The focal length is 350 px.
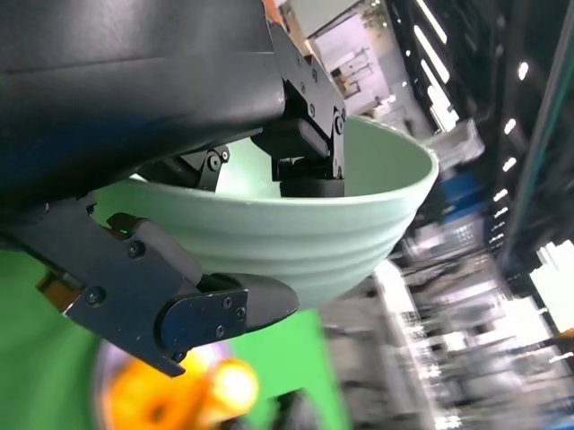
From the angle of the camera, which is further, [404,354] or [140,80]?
[404,354]

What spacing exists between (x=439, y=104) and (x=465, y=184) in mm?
1429

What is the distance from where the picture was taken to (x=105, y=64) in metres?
0.064

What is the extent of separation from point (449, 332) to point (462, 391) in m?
0.285

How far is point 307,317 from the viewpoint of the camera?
779 millimetres

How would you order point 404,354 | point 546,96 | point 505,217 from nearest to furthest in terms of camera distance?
point 404,354 < point 546,96 < point 505,217

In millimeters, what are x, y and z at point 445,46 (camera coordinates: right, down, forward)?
(2437, -2724, 5562)

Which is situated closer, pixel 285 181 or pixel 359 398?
pixel 285 181

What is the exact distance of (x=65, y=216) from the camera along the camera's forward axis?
0.257 feet

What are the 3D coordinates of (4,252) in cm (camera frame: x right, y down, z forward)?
(-25.5, 3.2, 30.4)

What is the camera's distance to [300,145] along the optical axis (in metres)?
0.142

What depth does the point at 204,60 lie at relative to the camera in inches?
3.12

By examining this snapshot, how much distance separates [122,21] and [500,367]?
1.994 metres

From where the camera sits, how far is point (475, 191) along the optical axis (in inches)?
233.63

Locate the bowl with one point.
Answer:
(296, 233)

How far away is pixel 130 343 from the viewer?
0.096 m

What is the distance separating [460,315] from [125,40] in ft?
6.146

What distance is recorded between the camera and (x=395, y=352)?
1572 millimetres
